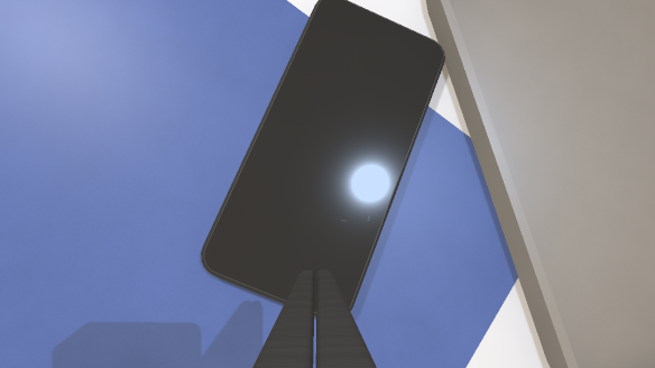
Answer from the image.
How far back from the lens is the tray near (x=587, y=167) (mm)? 213 mm
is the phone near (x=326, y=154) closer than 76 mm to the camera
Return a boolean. false
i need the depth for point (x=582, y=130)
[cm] 21.6 cm
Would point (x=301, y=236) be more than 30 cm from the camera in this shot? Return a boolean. false
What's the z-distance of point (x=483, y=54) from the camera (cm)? 21.7 cm
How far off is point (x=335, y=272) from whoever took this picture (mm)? 182 mm
